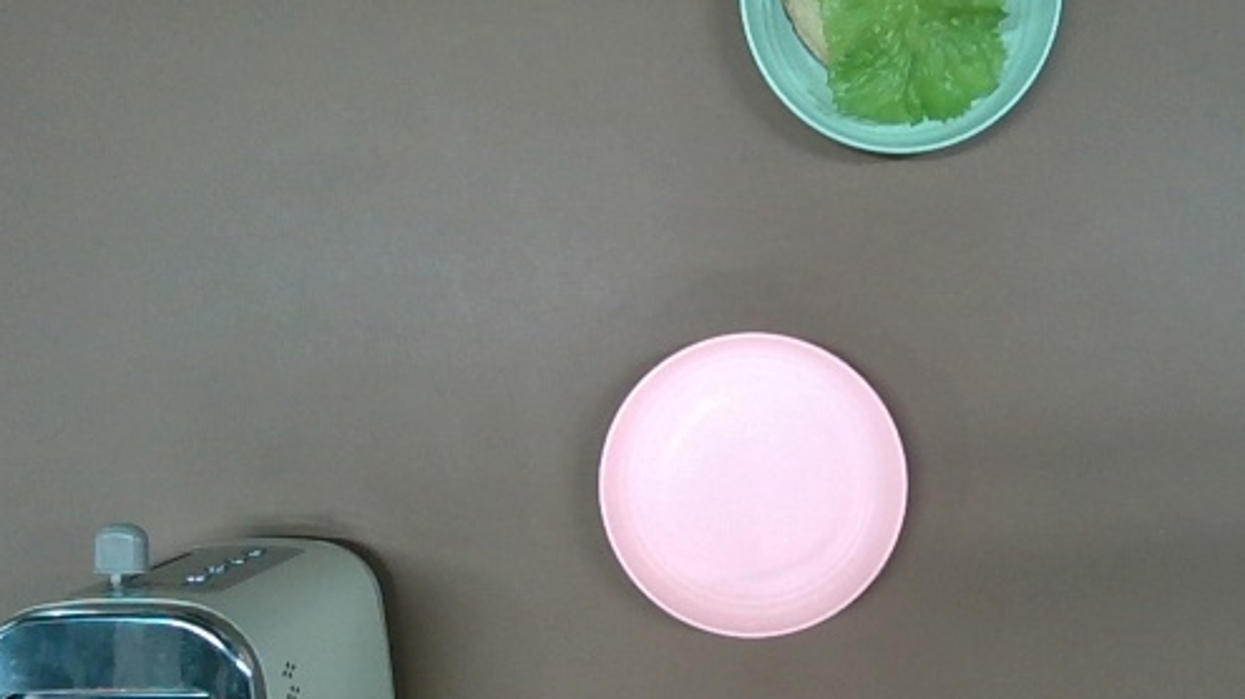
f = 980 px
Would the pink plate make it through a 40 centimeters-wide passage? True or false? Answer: true
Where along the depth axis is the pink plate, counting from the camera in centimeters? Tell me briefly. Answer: Maybe 65.2 centimeters.
